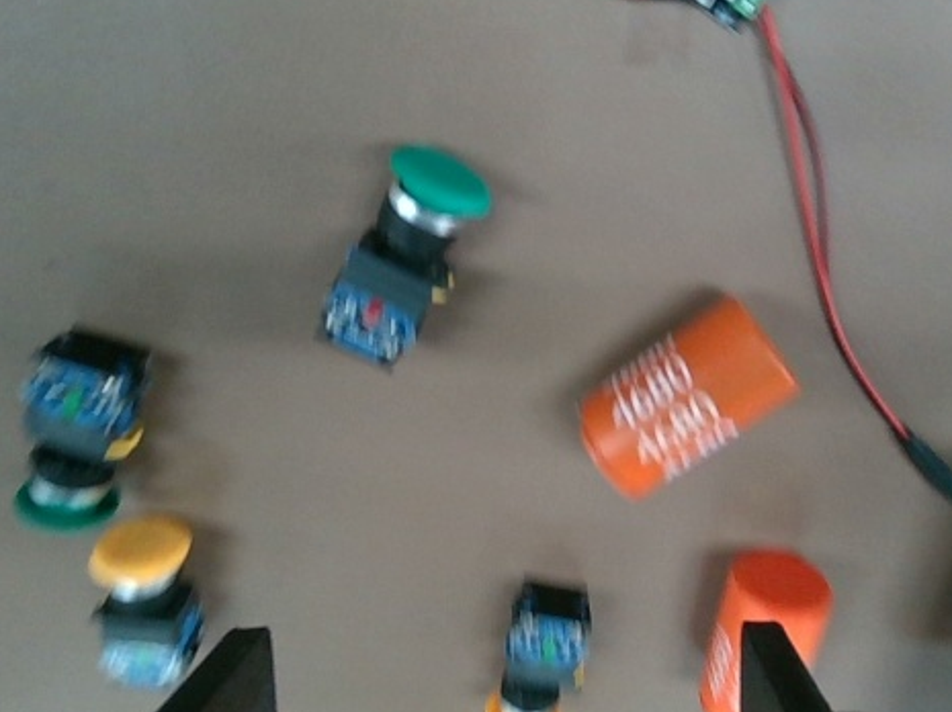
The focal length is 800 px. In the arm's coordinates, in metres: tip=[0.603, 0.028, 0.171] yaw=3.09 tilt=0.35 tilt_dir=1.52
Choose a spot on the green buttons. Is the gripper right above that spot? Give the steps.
Green buttons: pixel (80, 426)
Going straight down, the gripper lands at: (533, 307)
Error right in the picture ≈ -0.180 m
Error up in the picture ≈ -0.034 m
Picture right, in the arm's axes = (cos(yaw), sin(yaw)) = (cos(3.09), sin(3.09)) = (-0.999, 0.052)
Picture up, in the arm's axes = (-sin(yaw), cos(yaw)) = (-0.052, -0.999)
Move = error right × picture right + error up × picture up = -0.180 × (-0.999, 0.052) + (-0.034) × (-0.052, -0.999) = (0.182, 0.025) m
New position = tip + move = (0.603, 0.028) + (0.182, 0.025) = (0.785, 0.053) m
Distance to move = √(0.182² + 0.025²) = 0.184 m
Lined up (within 0.02 m)? 0.184 ≥ 0.02, so no
